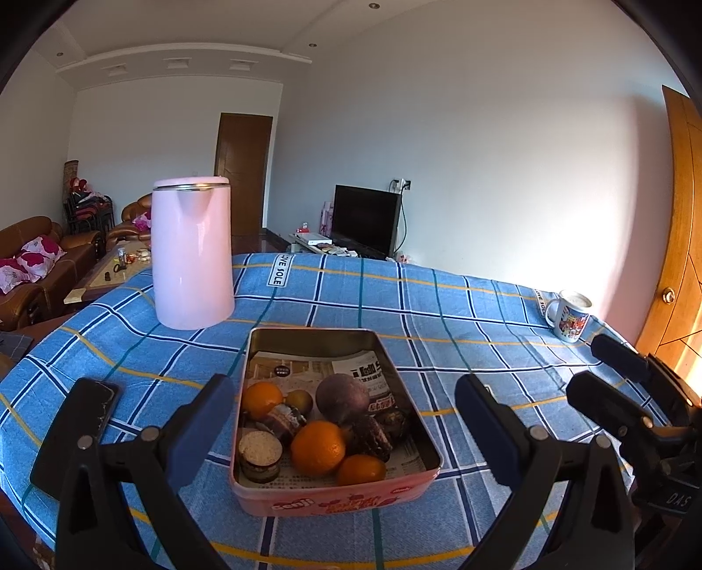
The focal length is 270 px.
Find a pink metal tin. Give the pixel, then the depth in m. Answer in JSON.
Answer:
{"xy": [338, 500], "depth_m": 0.141}

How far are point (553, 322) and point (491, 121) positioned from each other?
1.263 m

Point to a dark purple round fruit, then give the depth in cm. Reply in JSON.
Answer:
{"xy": [344, 397], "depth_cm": 22.0}

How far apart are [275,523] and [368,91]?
104.48 inches

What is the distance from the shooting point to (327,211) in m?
2.444

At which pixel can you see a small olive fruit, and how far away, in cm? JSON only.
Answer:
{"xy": [300, 401], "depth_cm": 23.1}

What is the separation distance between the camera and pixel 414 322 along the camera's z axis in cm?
45.1

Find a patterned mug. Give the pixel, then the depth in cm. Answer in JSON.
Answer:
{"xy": [568, 316], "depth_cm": 43.3}

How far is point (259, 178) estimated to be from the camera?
3.964 metres

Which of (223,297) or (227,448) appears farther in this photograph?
(223,297)

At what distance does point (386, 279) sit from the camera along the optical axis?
1.692 ft

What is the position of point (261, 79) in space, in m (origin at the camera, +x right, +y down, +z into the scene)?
(-1.307, -3.539, 3.056)

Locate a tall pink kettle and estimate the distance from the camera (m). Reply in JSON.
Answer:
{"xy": [192, 253], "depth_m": 0.315}

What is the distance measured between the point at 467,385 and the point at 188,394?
25.7cm

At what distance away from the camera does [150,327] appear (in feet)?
1.070

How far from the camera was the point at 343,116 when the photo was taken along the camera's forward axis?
221.1 centimetres

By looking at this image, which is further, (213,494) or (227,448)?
(227,448)

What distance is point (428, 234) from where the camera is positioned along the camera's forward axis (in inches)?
65.28

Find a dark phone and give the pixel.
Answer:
[103, 401]

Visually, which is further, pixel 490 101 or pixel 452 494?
pixel 490 101

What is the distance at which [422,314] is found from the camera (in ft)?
1.548

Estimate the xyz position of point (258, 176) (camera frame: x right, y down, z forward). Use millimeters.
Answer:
(-1398, -2035, 3943)

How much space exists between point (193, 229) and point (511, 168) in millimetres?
1459
